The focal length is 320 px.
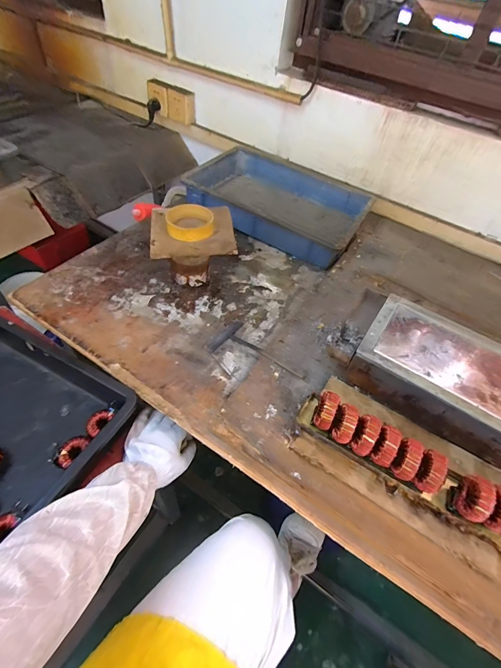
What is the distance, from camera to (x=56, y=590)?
285mm

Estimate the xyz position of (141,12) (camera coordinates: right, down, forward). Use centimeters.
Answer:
(-30.3, -88.8, 89.0)

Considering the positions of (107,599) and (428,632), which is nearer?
(107,599)

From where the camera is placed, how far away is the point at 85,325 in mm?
577

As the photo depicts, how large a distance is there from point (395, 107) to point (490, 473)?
0.79m

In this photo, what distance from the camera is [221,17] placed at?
2.694 ft

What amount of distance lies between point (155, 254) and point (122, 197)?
52.9 cm

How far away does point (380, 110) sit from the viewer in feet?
2.51

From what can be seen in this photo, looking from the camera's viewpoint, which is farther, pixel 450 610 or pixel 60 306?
pixel 60 306

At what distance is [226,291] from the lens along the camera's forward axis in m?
0.67

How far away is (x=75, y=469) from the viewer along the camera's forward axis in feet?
1.41

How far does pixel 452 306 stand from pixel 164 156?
1.00m

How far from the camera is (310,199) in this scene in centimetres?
91.5

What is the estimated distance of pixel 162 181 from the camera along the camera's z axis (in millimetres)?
1157

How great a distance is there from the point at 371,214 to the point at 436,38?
0.37 m

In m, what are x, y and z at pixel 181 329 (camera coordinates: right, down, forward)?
(-0.129, -0.008, 0.600)

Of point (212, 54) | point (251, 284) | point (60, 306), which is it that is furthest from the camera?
point (212, 54)

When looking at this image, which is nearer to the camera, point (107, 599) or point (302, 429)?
point (302, 429)

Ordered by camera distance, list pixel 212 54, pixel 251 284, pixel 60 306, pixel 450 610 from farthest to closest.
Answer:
pixel 212 54
pixel 251 284
pixel 60 306
pixel 450 610

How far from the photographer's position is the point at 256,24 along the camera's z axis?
80.4 centimetres

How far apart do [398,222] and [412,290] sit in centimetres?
30.9

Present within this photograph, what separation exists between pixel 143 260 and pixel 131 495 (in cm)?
47.2

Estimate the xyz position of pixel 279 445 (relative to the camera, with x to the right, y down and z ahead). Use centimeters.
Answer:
(4.2, 15.9, 46.1)
